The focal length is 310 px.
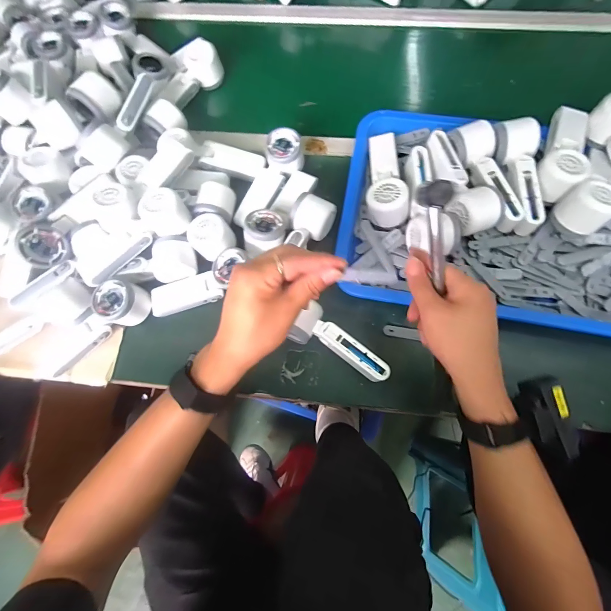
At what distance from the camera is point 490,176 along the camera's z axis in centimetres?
43.2

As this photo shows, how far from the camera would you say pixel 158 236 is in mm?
453

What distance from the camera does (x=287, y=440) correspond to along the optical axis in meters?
1.157

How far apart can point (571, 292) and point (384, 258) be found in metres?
0.259

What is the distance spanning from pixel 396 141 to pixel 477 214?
199 millimetres

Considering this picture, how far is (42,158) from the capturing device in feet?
1.610

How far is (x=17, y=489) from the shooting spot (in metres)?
0.727

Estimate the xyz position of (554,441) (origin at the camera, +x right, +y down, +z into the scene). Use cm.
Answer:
(22.6, 12.4, 28.5)

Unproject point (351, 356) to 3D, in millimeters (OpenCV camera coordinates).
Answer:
(58, 64, 397)

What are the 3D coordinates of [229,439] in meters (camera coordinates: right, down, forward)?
(-0.279, 0.493, 1.155)

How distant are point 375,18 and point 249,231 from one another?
2.001 ft

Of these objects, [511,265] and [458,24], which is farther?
[458,24]

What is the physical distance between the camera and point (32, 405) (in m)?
0.683

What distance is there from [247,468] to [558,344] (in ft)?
2.768

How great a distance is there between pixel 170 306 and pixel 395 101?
0.857 metres

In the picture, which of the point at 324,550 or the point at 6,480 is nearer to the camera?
the point at 324,550

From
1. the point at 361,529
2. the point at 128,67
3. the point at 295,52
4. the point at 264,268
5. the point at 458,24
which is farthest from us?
the point at 295,52

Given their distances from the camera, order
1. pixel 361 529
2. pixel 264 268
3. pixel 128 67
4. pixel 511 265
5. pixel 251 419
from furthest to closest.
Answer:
pixel 251 419 → pixel 128 67 → pixel 361 529 → pixel 511 265 → pixel 264 268

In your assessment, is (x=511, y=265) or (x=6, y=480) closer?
(x=511, y=265)

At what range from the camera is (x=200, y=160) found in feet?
1.669

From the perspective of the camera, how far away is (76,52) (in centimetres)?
63.3

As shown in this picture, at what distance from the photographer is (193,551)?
20.83 inches

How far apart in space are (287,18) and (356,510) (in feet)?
3.186
